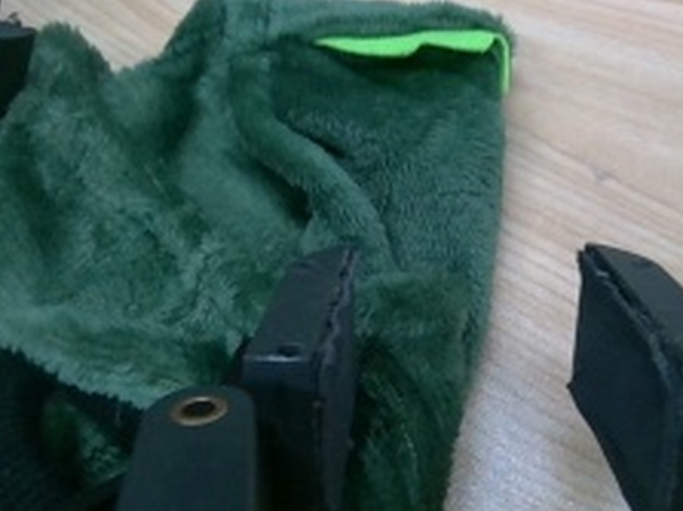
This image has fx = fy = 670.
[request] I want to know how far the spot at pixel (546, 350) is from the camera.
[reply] About 12.7 centimetres.
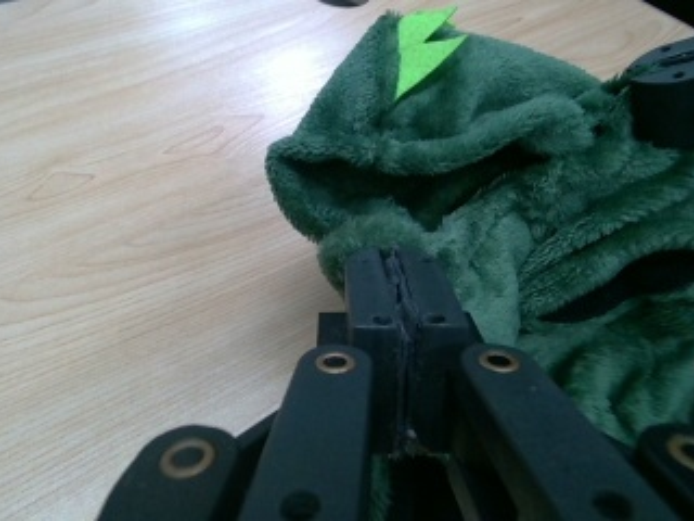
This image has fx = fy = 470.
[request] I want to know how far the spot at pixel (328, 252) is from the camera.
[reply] About 12.3 centimetres.
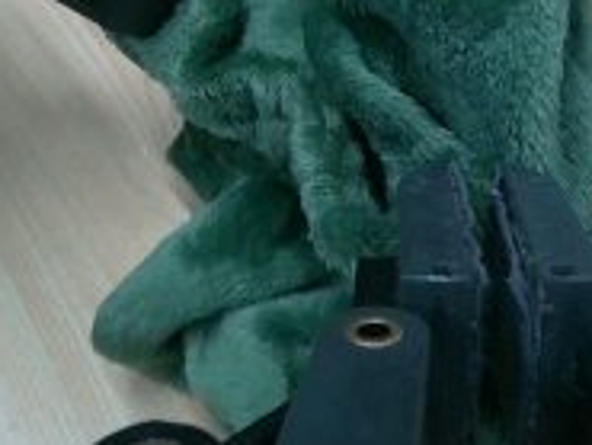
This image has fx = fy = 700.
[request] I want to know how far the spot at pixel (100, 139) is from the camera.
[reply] About 23.8 centimetres.
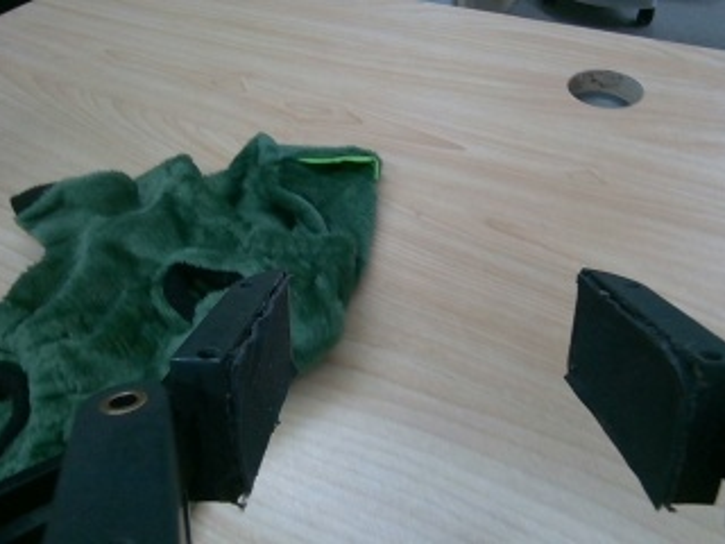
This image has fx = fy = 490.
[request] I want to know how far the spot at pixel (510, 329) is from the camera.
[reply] About 21.2 centimetres.
